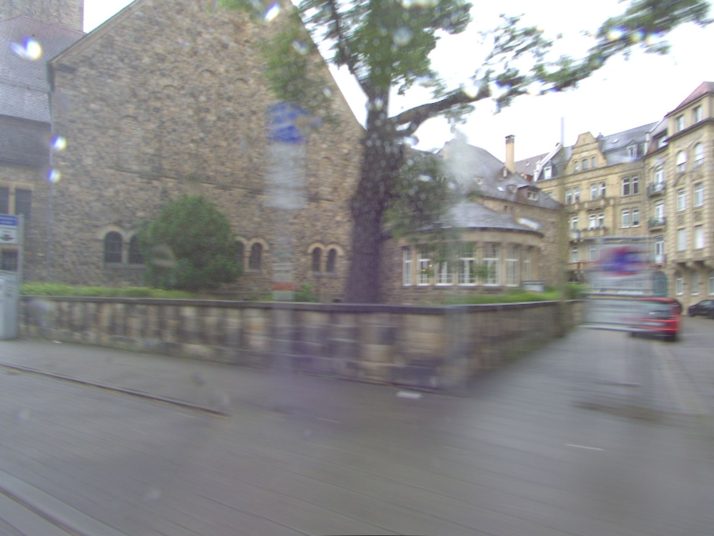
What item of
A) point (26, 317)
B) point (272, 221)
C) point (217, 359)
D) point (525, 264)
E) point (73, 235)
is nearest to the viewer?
point (217, 359)

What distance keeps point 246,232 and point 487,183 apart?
76.0 feet

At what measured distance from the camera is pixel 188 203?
20574mm

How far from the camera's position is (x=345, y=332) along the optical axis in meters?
6.58

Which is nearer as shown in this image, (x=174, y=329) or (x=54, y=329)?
(x=174, y=329)

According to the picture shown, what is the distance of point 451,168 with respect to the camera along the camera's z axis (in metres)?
5.51

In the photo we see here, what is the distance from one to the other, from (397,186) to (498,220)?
17.3 meters

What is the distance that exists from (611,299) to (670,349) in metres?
10.7

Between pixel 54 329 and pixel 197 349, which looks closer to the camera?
pixel 197 349

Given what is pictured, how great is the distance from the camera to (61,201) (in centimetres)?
1972

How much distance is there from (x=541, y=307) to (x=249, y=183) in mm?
17445

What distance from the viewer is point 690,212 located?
3971 cm

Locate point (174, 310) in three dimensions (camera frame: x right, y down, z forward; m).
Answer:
(-3.62, 0.80, 8.82)

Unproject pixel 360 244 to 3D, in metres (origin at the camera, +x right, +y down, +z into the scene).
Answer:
(0.09, -0.62, 11.71)

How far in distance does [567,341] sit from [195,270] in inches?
607

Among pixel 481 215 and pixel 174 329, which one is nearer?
pixel 174 329

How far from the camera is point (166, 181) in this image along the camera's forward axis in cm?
2199

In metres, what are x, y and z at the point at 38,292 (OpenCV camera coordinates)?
(-9.21, 0.70, 13.03)

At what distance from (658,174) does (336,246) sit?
4000cm

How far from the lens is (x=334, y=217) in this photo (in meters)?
26.9

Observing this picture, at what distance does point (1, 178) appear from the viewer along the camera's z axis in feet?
67.4

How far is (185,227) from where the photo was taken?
20450 mm

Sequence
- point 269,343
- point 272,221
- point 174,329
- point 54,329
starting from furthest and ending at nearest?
1. point 272,221
2. point 54,329
3. point 174,329
4. point 269,343
